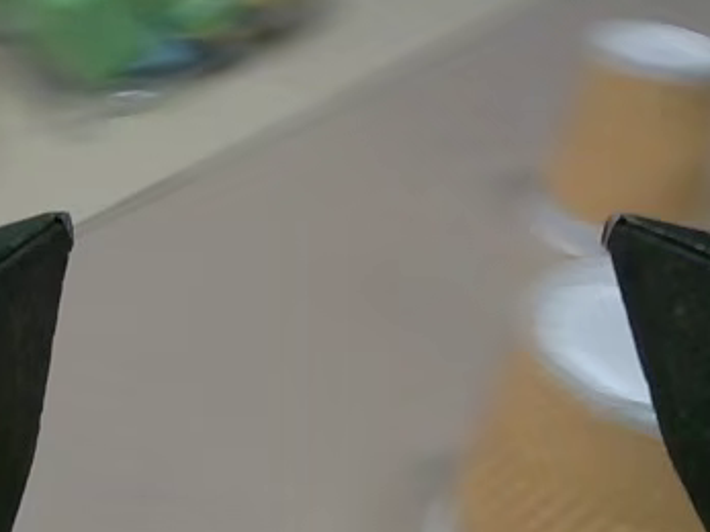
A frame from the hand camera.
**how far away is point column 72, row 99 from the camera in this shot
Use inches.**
15.5 inches.

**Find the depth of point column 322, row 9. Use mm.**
535 millimetres.

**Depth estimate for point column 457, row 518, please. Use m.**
0.209 metres.

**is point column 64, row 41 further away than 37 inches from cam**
Nope.

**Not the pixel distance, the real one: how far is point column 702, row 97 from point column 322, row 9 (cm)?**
30.5 centimetres.

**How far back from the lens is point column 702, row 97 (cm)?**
29.2 centimetres.

